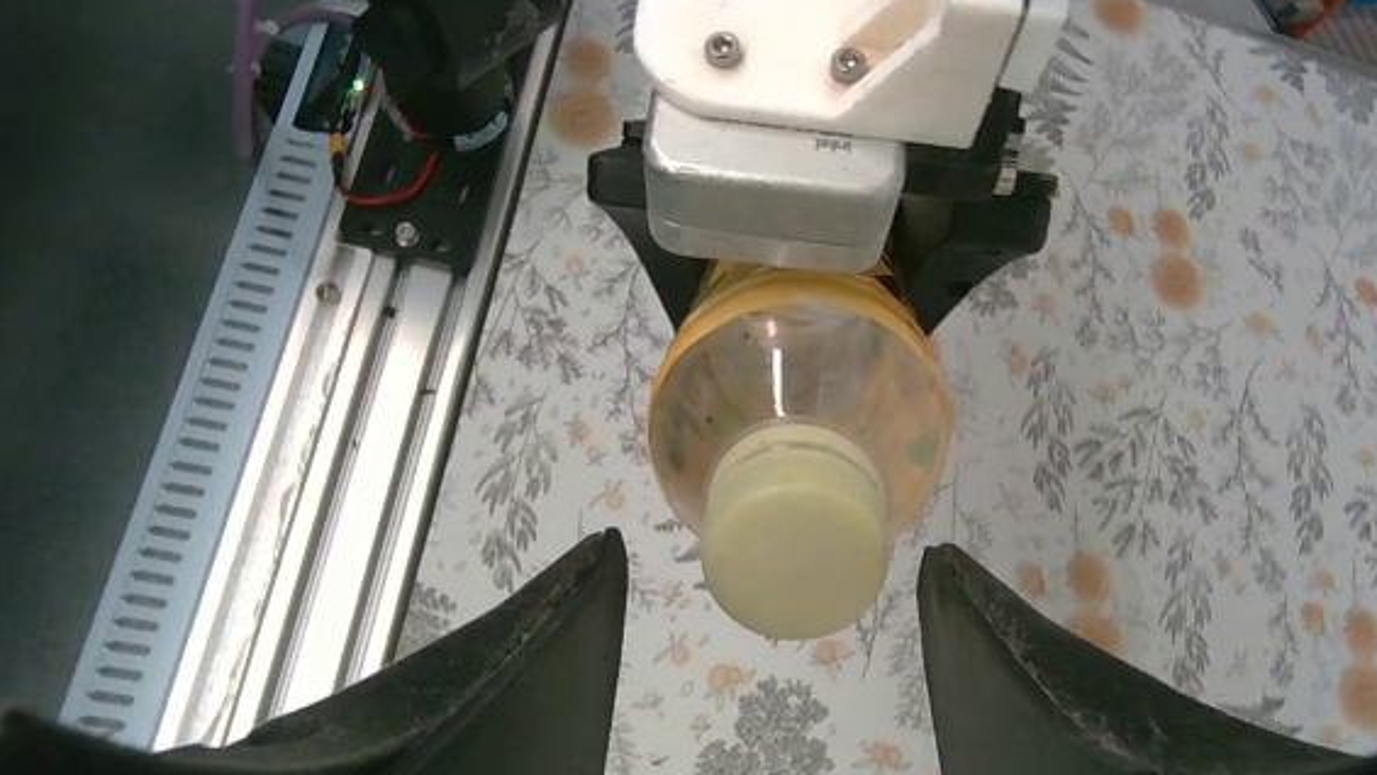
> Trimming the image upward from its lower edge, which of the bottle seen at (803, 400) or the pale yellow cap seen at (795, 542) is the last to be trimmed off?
the bottle
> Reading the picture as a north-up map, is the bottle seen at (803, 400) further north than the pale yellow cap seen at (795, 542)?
yes
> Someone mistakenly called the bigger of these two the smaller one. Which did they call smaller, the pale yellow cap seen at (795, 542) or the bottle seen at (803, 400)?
the bottle
